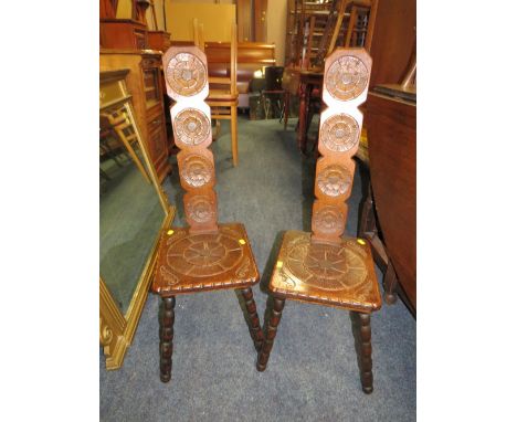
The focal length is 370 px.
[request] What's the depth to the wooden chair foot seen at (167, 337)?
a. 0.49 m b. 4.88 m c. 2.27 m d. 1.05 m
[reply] d. 1.05 m
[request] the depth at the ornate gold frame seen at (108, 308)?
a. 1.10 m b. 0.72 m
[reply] a. 1.10 m
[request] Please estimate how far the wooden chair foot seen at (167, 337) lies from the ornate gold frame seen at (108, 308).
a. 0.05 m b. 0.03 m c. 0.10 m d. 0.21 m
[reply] d. 0.21 m
